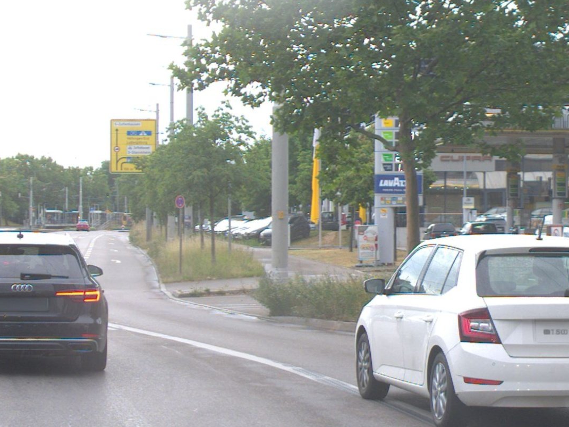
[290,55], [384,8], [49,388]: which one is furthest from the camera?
[290,55]

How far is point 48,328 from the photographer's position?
56.4 feet

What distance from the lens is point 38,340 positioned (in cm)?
1714

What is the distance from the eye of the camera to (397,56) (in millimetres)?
28603

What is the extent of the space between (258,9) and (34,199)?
45.1ft

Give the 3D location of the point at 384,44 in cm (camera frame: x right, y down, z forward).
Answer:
(158, -265, 2885)

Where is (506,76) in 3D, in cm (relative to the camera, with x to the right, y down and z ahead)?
(405, -248, 3325)

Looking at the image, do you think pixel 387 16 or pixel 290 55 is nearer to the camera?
pixel 387 16

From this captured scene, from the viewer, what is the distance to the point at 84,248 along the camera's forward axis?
17.4 meters

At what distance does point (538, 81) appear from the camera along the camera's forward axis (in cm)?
3037

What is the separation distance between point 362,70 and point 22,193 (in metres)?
14.6

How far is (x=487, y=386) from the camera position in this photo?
12.5 metres

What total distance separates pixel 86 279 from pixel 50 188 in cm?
94

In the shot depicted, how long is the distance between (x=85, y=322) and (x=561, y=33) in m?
15.7

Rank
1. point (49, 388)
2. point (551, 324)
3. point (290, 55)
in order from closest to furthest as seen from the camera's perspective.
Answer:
point (551, 324)
point (49, 388)
point (290, 55)

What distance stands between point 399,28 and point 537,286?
16.1m

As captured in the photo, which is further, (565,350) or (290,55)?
(290,55)

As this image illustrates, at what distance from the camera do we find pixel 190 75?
33.1 m

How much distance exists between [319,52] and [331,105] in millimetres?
1515

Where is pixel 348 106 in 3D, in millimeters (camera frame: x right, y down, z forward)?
(1145, -1887, 32477)

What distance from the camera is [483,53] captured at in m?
34.8

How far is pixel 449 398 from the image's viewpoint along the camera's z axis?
13475 mm

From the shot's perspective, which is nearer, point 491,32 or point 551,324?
point 551,324
